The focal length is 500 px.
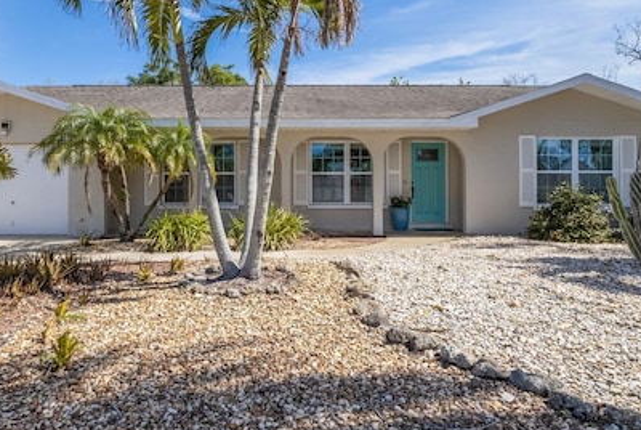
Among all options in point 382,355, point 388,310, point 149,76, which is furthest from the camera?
point 149,76

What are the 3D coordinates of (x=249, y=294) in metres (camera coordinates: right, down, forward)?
(-0.89, 0.96, 6.16)

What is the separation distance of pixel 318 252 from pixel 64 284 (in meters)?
4.63

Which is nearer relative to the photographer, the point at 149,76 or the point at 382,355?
the point at 382,355

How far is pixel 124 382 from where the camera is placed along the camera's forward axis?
3.63m

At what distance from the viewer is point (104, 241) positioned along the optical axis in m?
10.9

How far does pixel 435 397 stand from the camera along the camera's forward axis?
350cm

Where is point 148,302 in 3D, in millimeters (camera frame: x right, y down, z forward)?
(-2023, 1013, 5815)

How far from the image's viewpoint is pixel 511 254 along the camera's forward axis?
9.32 meters

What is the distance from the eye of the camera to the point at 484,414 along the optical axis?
327 cm

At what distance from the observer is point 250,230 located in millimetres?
6536

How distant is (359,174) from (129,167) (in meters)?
5.80

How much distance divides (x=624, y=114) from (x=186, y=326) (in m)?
12.1

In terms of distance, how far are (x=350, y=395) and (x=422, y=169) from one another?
10863 millimetres

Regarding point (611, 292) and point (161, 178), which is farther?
point (161, 178)

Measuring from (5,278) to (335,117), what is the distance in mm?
7683

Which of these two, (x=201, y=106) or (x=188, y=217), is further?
(x=201, y=106)

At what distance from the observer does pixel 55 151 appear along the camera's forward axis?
928 centimetres

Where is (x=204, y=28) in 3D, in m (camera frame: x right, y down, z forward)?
(-1.69, -2.71, 7.05)

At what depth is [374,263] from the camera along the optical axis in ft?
27.3

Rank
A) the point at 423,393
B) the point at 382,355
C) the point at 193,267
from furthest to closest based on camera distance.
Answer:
the point at 193,267, the point at 382,355, the point at 423,393

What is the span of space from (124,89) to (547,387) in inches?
574

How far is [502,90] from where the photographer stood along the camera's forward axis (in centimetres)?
1558
